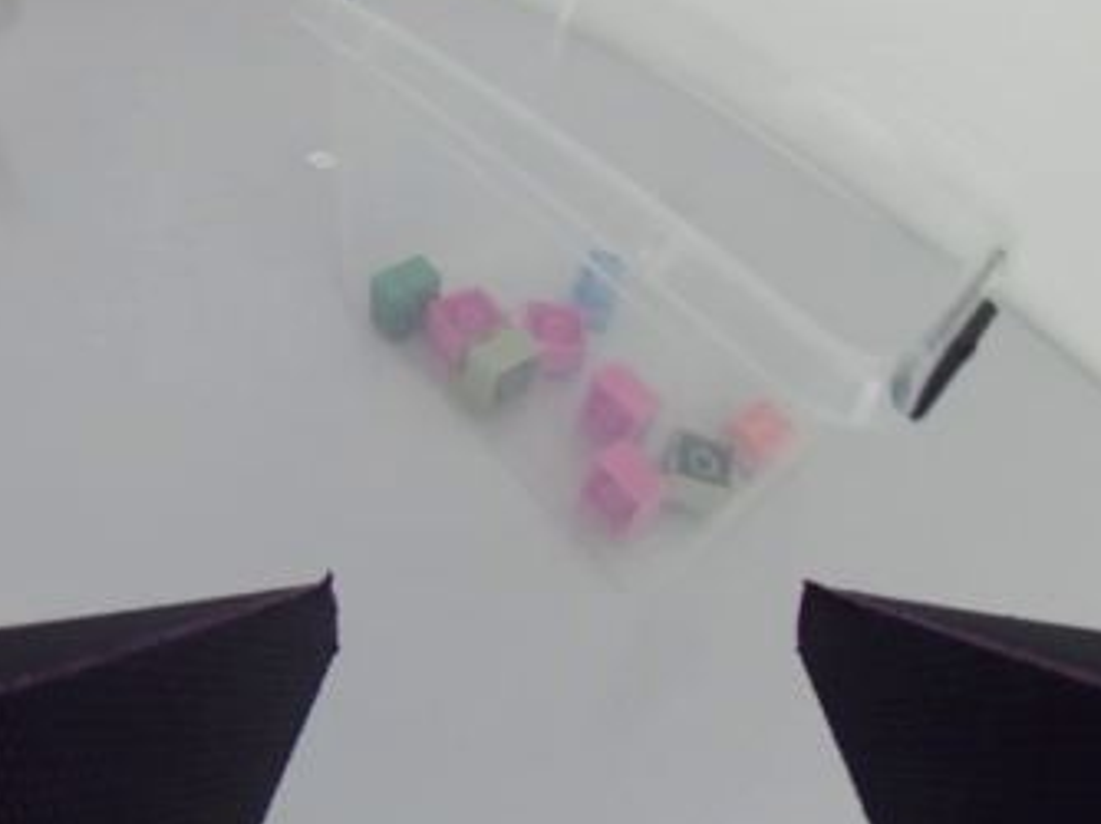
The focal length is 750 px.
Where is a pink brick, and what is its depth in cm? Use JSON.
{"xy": [624, 482], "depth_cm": 28.1}
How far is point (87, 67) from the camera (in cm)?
49.7
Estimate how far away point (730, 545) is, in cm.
35.4
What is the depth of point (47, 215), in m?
0.378
